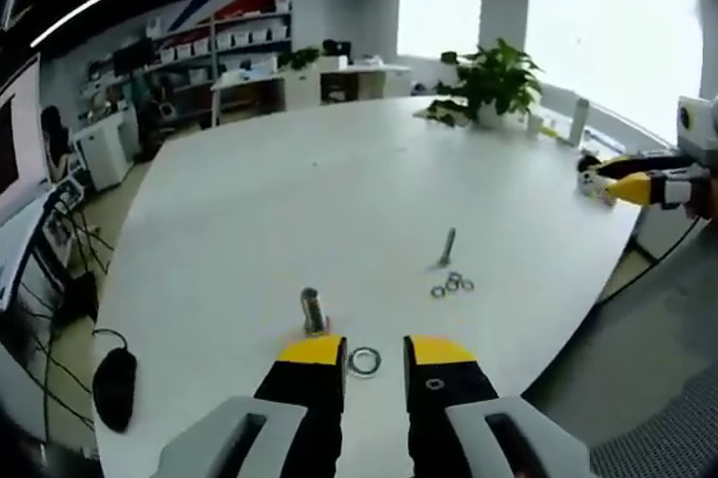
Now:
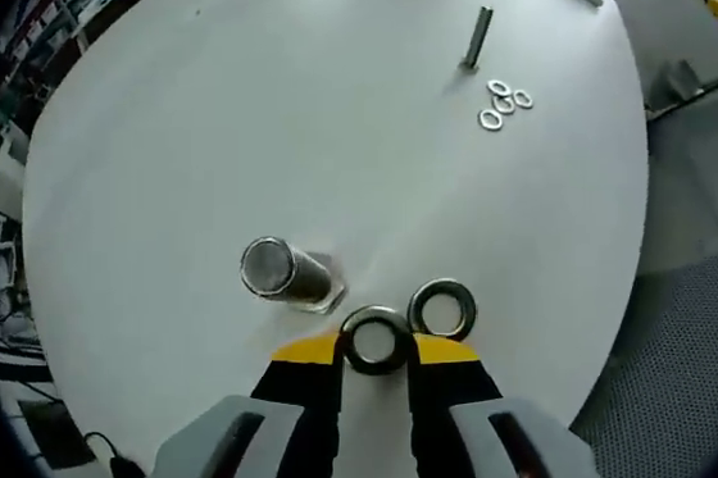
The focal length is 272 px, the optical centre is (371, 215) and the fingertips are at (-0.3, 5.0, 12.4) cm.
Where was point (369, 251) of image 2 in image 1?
[346, 324]
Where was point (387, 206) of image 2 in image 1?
[363, 311]
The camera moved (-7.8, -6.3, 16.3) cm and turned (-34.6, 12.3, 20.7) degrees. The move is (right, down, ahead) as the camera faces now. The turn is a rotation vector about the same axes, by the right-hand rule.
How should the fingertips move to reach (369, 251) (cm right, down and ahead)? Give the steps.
In image 1: (346, 324)
Lens distortion: too large to triangulate
Depth ≈ 14.0 cm
Right of the camera = (x - centre x) · depth / focal length = (369 - 371) · 14.0 / 272 = -0.1 cm
Down from the camera = (y - centre y) · depth / focal length = (251 - 215) · 14.0 / 272 = 1.9 cm
From the fingertips = (right, down, depth) - fingertips = (-0.1, 1.9, 14.0) - (-0.3, 5.0, 12.4) = (0.2, -3.1, 1.6) cm
If I closed now, would that point be between the fingertips? no
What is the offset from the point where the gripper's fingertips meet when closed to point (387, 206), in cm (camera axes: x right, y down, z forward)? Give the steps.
In image 1: (363, 311)
Lens distortion: small
Corrected for the turn = (363, 311) rotated by (34.6, -12.3, -20.7) degrees = (308, 152)
Disparity in x = 308 - 387 = -79 px
Pixels from centre = 308 - 371 = -63 px
Depth = (focal length · move right - pixels from centre · move ahead) / disparity = (272 · (-7.8) - (-63) · 16.3) / (-79) = (-2121.6 - (-1026.9)) / (-79) = -1094.7 / (-79) = 13.9 cm
Right of the camera = (x - centre x) · depth / focal length = (387 - 371) · 13.9 / 272 = 0.8 cm
Down from the camera = (y - centre y) · depth / focal length = (206 - 215) · 13.9 / 272 = -0.5 cm
From the fingertips = (right, down, depth) - fingertips = (0.8, -0.5, 13.9) - (-0.3, 5.0, 12.4) = (1.1, -5.5, 1.5) cm
If I closed now, would that point be between the fingertips? no
